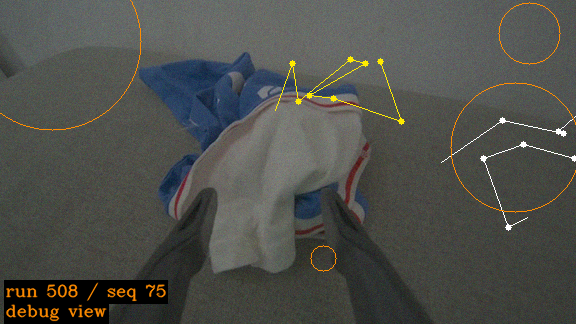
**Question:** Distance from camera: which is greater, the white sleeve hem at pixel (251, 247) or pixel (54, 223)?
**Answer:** Pixel (54, 223)

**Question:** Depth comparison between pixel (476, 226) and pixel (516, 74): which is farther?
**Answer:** Pixel (516, 74)

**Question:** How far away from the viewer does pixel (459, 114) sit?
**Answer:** ~31.7 centimetres

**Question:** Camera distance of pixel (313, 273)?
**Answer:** ~16.9 centimetres

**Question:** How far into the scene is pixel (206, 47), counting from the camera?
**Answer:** ~55.8 centimetres

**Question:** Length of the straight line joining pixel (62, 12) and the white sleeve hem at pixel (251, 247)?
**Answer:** ~85.1 centimetres

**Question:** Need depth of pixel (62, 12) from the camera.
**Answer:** ~63.7 centimetres

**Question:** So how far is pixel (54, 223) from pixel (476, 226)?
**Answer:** ~33.5 centimetres

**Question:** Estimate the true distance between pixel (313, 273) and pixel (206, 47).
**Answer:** ~53.5 centimetres

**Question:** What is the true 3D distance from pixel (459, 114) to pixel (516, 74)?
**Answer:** ~17.5 centimetres

